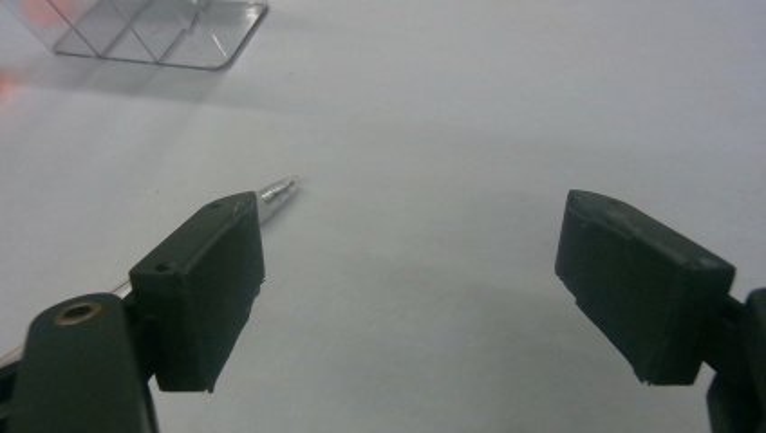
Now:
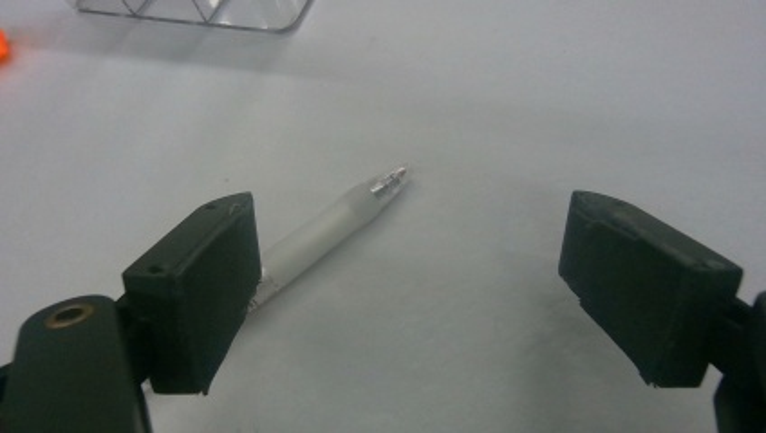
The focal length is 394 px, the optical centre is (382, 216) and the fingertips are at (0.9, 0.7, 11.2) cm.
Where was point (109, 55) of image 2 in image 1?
[76, 89]
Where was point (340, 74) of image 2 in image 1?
[260, 104]
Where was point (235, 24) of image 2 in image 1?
[180, 63]
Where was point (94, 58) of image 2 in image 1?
[64, 92]
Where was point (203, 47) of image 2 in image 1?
[153, 83]
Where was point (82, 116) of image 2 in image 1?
[48, 140]
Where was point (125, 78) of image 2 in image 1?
[87, 109]
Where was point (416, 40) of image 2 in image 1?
[325, 74]
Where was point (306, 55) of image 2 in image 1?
[235, 88]
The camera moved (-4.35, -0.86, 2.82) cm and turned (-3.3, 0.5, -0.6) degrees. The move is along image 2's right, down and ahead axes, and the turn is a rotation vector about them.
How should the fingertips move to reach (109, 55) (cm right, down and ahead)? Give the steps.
Match in image 1: (76, 89)
Lens distortion: small
Without the rotation = (76, 89) rotated by (3.3, -0.5, 0.6) degrees = (65, 59)
Disparity in x = 65 − 109 = -44 px
Pixels from centre = 65 − 382 = -317 px
Depth = (focal length × move right − pixels from centre × move ahead) / disparity = (394 × (-4.35) − (-317) × 2.82) / (-44) = (-1713.9 − (-893.94)) / (-44) = -819.96 / (-44) = 18.6 cm
Right of the camera ≈ -13.1 cm
Down from the camera ≈ -7.7 cm
Offset = (right, down, depth) − fingertips = (-13.1, -7.7, 18.6) − (0.9, 0.7, 11.2) = (-14.0, -8.4, 7.4) cm
Would closing now pinch that exact spot? no
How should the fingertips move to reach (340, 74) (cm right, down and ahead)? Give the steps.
Match in image 1: (260, 104)
Lens distortion: small
Without the rotation = (260, 104) rotated by (3.3, -0.5, 0.6) degrees = (255, 77)
Disparity in x = 255 − 340 = -85 px
Pixels from centre = 255 − 382 = -127 px
Depth = (focal length × move right − pixels from centre × move ahead) / disparity = (394 × (-4.35) − (-127) × 2.82) / (-85) = (-1713.9 − (-358.14)) / (-85) = -1355.76 / (-85) = 16.0 cm
Right of the camera = (x − centre x) × depth / focal length = (340 − 382) × 16.0 / 394 = -1.7 cm
Down from the camera = (y − centre y) × depth / focal length = (74 − 216) × 16.0 / 394 = -5.8 cm
Offset = (right, down, depth) − fingertips = (-1.7, -5.8, 16.0) − (0.9, 0.7, 11.2) = (-2.6, -6.5, 4.8) cm
Would closing now pinch that exact spot? no
